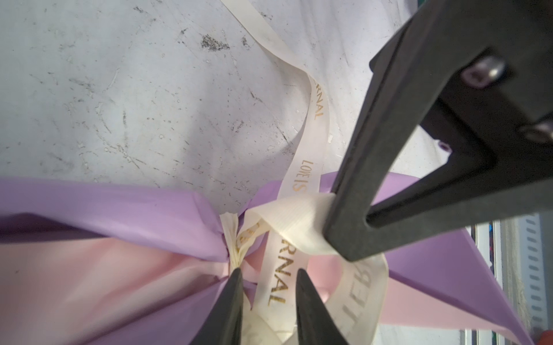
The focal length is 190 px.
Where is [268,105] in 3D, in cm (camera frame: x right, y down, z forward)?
(-0.3, -6.1, 19.8)

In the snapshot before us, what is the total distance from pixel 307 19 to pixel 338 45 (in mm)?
46

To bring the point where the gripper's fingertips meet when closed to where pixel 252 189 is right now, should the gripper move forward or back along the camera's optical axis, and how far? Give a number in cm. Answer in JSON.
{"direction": "forward", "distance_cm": 8.5}

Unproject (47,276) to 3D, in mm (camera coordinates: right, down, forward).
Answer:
(-104, 46, 90)

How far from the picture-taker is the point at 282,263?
0.370 feet

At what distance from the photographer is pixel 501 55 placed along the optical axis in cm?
4.6

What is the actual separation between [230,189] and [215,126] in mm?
56

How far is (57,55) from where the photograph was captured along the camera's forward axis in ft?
0.526

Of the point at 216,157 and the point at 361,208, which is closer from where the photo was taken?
the point at 361,208

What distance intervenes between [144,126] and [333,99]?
0.189 meters

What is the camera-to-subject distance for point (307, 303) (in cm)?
7.1

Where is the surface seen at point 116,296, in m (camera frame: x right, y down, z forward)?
(-0.072, 0.055, 0.091)

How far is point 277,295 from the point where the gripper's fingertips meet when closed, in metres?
0.023

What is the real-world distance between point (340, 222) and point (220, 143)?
0.138 m

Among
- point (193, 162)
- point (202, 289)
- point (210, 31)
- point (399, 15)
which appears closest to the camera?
point (202, 289)

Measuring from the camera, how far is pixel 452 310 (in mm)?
86

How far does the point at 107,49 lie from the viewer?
6.71 inches

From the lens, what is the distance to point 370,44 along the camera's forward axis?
0.247m

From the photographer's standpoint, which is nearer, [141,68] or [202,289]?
[202,289]

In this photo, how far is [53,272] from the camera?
9.1 centimetres

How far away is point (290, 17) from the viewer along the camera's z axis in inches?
8.81

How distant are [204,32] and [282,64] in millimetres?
83

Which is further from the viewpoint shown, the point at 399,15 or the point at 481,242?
the point at 399,15

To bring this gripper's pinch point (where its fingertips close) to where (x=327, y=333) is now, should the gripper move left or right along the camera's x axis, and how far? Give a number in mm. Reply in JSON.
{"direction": "right", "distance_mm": 18}

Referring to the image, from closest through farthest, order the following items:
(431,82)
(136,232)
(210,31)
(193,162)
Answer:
(431,82)
(136,232)
(193,162)
(210,31)

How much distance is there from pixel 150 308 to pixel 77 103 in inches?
6.41

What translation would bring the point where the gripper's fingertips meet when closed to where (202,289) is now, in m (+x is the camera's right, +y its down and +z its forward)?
(-0.037, 0.011, 0.014)
